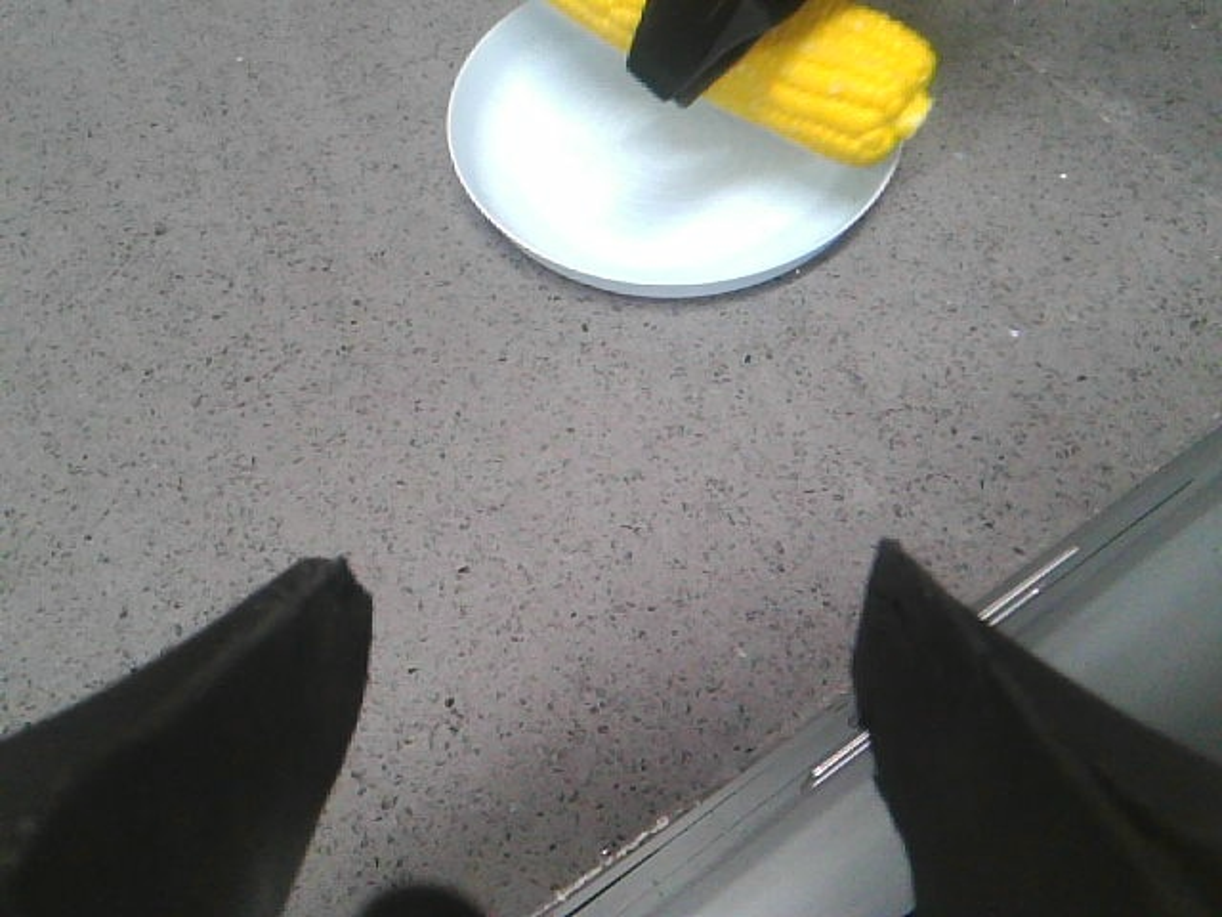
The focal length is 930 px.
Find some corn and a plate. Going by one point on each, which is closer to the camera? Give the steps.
Corn: at (837, 77), depth ≈ 33.1 cm
Plate: at (642, 195), depth ≈ 37.8 cm
Depths: 33.1 < 37.8
Closer to the camera: corn
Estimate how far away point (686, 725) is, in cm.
27.7
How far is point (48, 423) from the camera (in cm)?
34.1
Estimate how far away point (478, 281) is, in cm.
36.5
